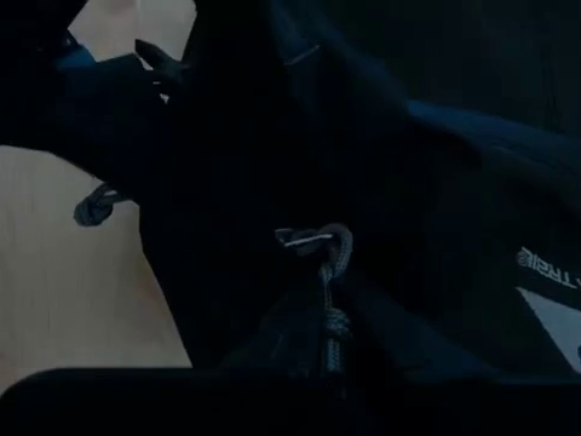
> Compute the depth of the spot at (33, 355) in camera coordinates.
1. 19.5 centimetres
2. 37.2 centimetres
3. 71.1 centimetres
1.
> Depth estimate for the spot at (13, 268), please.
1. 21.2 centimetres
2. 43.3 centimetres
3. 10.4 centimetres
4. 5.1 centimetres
1.
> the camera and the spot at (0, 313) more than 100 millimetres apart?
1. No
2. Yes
2.
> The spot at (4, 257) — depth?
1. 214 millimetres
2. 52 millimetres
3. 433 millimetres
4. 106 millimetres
1.
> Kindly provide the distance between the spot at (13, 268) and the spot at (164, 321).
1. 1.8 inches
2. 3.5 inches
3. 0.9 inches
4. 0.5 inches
2.
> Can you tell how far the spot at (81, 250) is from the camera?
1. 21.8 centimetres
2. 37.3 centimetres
1.
